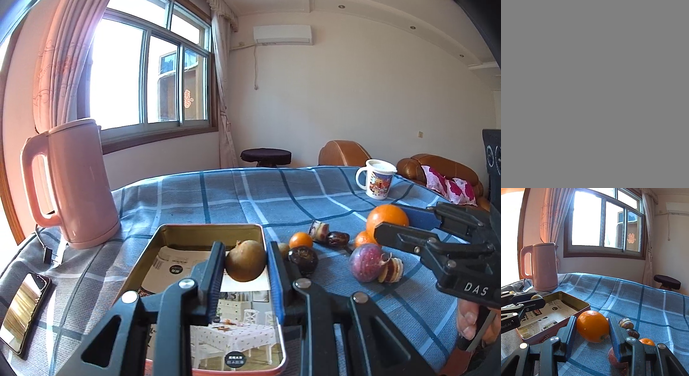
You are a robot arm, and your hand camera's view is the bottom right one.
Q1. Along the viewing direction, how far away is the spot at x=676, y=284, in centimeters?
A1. Maybe 152.9 centimeters.

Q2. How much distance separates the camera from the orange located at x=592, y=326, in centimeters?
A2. 9.9 centimeters or so.

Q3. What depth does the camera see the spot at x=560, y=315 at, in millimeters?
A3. Roughly 299 millimeters.

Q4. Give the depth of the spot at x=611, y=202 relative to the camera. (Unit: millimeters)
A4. 1438 millimeters, roughly.

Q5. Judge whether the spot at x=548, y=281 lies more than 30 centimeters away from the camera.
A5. yep

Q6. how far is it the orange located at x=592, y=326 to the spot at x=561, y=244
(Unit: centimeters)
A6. ~123.1 centimeters

